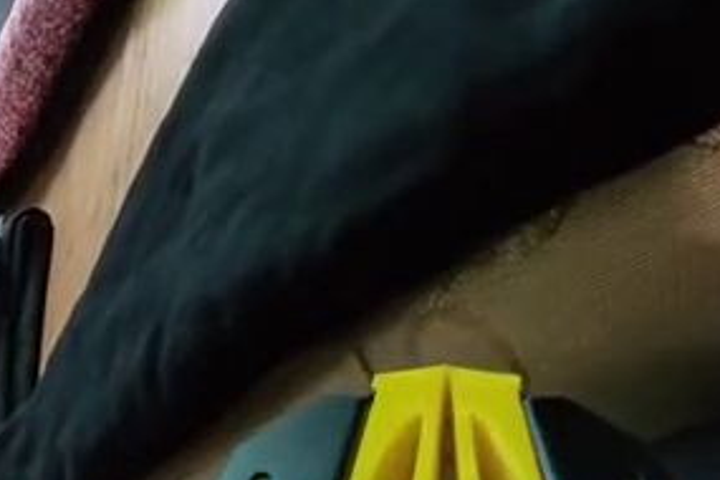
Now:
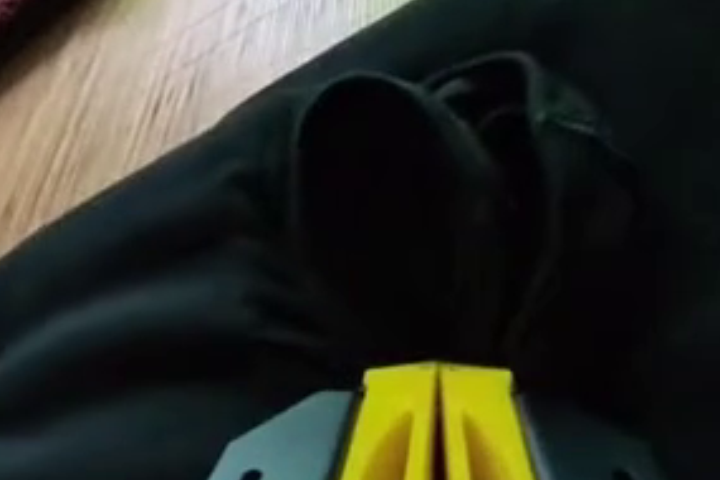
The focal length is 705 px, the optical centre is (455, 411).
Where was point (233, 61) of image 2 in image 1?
hidden
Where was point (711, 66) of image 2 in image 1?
out of view
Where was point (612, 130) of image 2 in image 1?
out of view
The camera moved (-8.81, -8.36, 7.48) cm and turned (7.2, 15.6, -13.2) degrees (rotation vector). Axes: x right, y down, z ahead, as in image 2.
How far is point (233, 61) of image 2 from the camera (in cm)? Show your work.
Same point in image 1: hidden, so can't triangulate
Depth by eye ≈ 35.0 cm
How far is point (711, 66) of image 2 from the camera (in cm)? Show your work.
Same point in image 1: out of view, so can't triangulate
Depth by eye ≈ 14.4 cm
